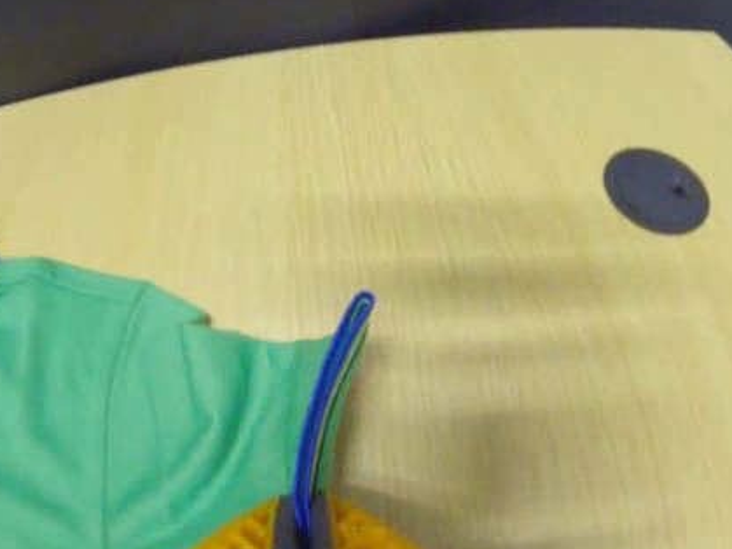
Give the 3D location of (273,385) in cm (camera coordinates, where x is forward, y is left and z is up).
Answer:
(20.1, 3.3, -4.6)

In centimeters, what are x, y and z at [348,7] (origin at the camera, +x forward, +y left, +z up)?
(29.7, 0.6, 17.6)

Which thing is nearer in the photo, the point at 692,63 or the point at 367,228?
the point at 367,228

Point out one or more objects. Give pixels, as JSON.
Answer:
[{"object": "sleeve", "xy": [315, 403]}]

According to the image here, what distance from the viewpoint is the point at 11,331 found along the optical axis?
0.211 m

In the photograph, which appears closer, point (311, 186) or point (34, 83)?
point (311, 186)

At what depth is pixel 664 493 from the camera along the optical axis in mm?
167

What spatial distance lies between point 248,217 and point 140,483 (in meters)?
0.135

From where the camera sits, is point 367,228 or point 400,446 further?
point 367,228

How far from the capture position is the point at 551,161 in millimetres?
255

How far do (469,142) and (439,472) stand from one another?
0.173m

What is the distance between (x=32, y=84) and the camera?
0.303 meters

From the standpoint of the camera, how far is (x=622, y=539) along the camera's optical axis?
15.9 centimetres

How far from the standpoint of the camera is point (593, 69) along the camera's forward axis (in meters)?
0.299

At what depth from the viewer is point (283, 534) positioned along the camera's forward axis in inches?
4.72

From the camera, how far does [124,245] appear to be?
239mm

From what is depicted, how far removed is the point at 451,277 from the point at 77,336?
156mm

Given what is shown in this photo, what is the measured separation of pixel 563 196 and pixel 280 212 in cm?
12.8
